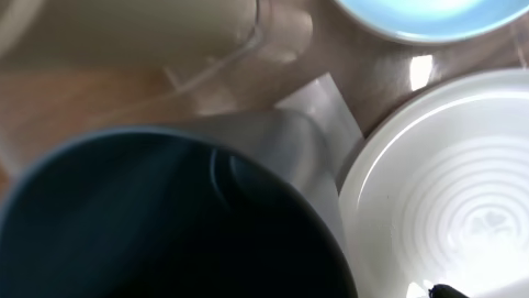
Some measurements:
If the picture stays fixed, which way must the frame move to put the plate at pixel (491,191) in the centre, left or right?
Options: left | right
right
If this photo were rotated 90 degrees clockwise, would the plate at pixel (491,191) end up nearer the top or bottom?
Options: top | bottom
bottom
